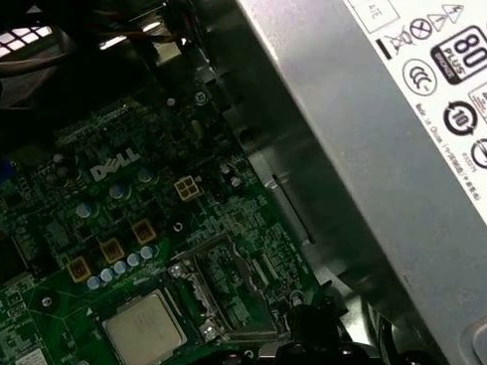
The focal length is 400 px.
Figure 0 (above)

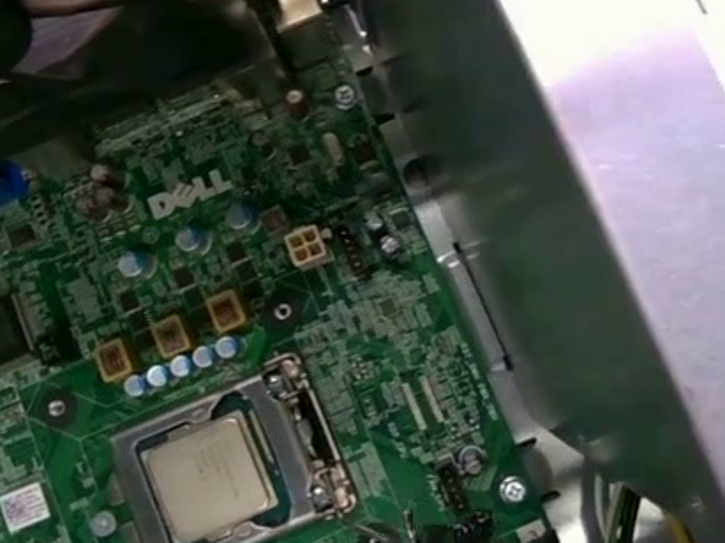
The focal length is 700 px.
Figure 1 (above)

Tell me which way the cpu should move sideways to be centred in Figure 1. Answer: Right.
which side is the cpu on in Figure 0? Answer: Left.
